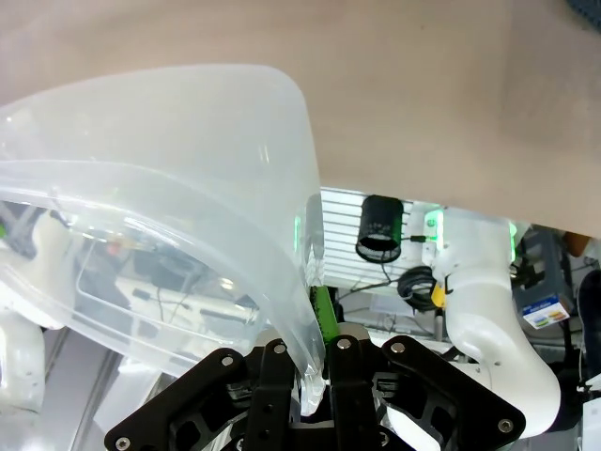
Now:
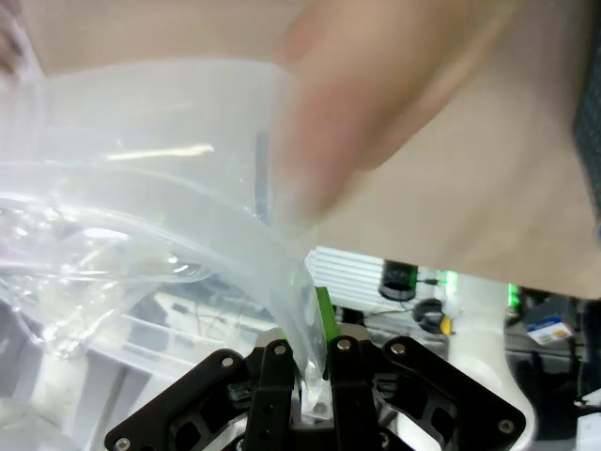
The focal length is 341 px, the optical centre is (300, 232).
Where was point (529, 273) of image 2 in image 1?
[538, 202]
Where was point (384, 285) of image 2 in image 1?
[363, 244]
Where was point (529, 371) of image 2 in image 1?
hidden
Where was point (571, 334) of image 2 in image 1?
[568, 316]
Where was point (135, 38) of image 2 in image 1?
out of view
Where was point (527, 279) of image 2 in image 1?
[536, 211]
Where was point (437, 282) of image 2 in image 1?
[425, 239]
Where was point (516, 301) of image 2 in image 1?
[519, 259]
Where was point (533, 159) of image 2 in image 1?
[529, 26]
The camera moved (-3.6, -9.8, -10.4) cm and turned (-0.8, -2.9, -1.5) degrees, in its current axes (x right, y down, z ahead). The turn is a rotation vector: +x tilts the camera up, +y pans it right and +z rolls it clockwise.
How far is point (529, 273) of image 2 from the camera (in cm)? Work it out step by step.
In image 1: (538, 202)
Lens distortion: too large to triangulate
Depth by eye ≈ 44.2 cm
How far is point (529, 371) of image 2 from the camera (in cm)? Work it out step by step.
In image 1: hidden, so can't triangulate
Depth by eye ≈ 209.6 cm
